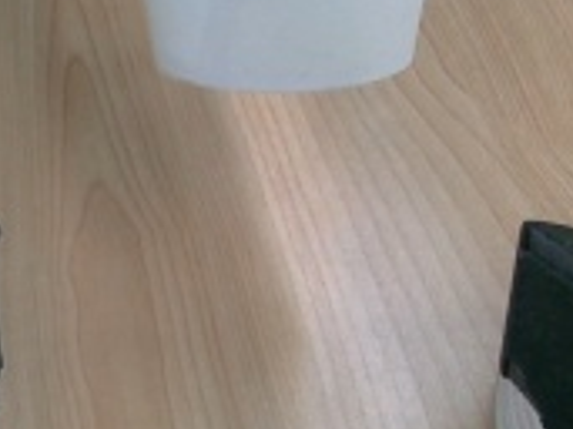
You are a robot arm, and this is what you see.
Okay, the point at (142, 118) versus the point at (55, 313): which one's closer to the camera?
=> The point at (55, 313).
Of the point at (356, 118) and the point at (551, 400), which is a longer way from the camera?
=> The point at (356, 118).
i need the depth for the point at (370, 333)
=> About 0.206 metres.
Find the distance between the point at (497, 306) and the camera.
=> About 0.213 metres.
